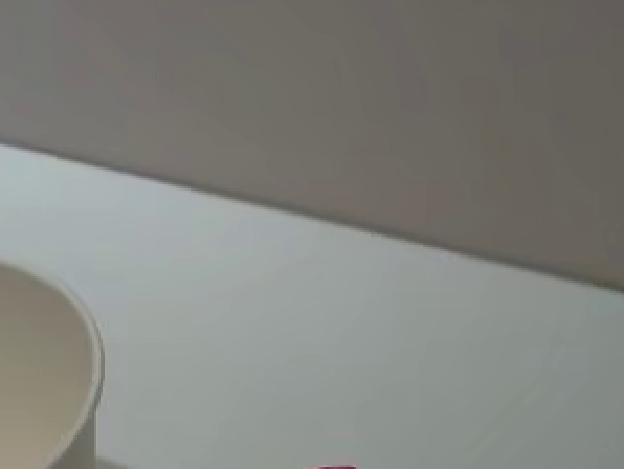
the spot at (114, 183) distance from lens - 442 mm
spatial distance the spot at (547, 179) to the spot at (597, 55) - 63 mm
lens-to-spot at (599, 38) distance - 338 mm
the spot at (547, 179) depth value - 383 mm
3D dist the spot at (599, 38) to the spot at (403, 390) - 164 mm
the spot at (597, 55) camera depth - 342 mm
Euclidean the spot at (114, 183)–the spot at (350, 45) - 152 mm
